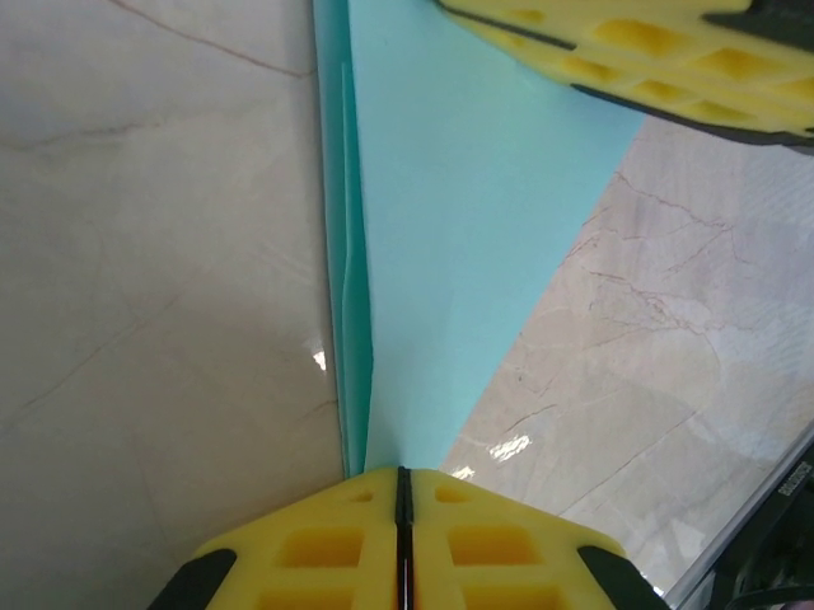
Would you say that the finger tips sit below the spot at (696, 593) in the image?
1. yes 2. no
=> 2
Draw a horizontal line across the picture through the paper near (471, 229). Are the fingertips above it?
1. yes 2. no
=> 2
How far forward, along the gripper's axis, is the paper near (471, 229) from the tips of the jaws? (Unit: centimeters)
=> 2.2 centimeters
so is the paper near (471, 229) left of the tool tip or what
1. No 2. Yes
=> 1
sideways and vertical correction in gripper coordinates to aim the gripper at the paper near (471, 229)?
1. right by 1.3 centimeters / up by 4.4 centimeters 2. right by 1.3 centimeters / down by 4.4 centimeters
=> 1
